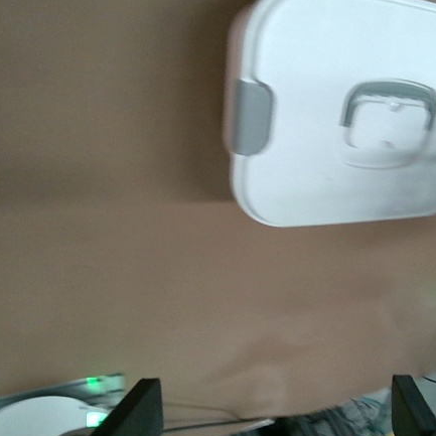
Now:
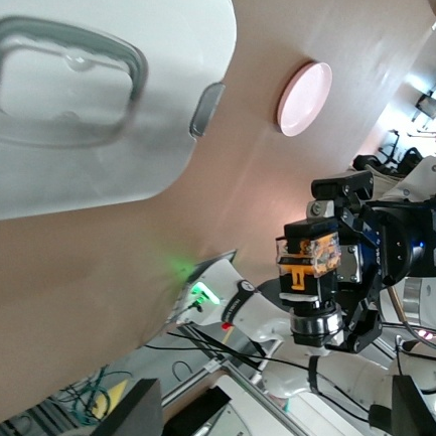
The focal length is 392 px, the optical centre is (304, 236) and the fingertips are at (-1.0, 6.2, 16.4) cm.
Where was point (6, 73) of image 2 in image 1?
[355, 119]
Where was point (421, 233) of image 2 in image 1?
out of view
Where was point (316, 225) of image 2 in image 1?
out of view
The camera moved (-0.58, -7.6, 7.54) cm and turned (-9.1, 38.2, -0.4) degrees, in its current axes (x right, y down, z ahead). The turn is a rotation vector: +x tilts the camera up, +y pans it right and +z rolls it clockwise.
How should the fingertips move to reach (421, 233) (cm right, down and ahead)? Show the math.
Match in image 1: out of view, so can't triangulate
Depth ~ 34.6 cm
Right of the camera = (x - centre x) * depth / focal length = (421 - 304) * 34.6 / 392 = 10.3 cm
Down from the camera = (y - centre y) * depth / focal length = (233 - 236) * 34.6 / 392 = -0.3 cm
Offset = (right, down, depth) - fingertips = (10.3, -0.3, 34.6) - (-1.0, 6.2, 16.4) = (11.3, -6.5, 18.2) cm
Between the fingers? no
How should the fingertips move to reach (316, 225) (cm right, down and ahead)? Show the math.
Match in image 1: out of view, so can't triangulate
Depth ~ 26.7 cm
Right of the camera = (x - centre x) * depth / focal length = (316 - 304) * 26.7 / 392 = 0.8 cm
Down from the camera = (y - centre y) * depth / focal length = (225 - 236) * 26.7 / 392 = -0.7 cm
Offset = (right, down, depth) - fingertips = (0.8, -0.7, 26.7) - (-1.0, 6.2, 16.4) = (1.8, -6.9, 10.3) cm
Between the fingers? no
